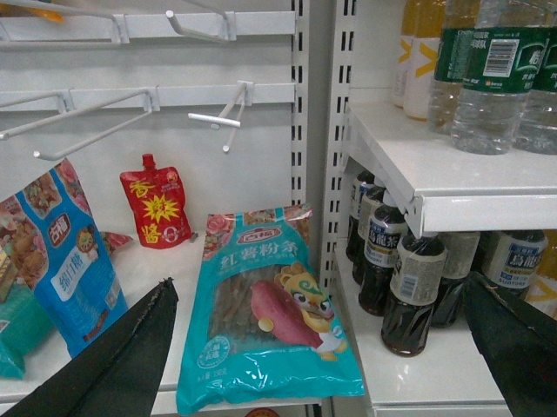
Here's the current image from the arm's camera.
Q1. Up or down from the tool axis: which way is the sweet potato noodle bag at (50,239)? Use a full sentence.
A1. For pointing at the sweet potato noodle bag at (50,239), the required vertical shift in the tool frame is down.

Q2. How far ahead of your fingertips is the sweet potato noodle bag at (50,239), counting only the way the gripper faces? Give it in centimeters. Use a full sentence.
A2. Counting only the direction the gripper points, the sweet potato noodle bag at (50,239) is ahead of the jaw tips by 23 centimetres.

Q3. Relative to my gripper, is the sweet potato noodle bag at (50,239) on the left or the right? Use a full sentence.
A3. In the photo, the sweet potato noodle bag at (50,239) is found to the left of the gripper.

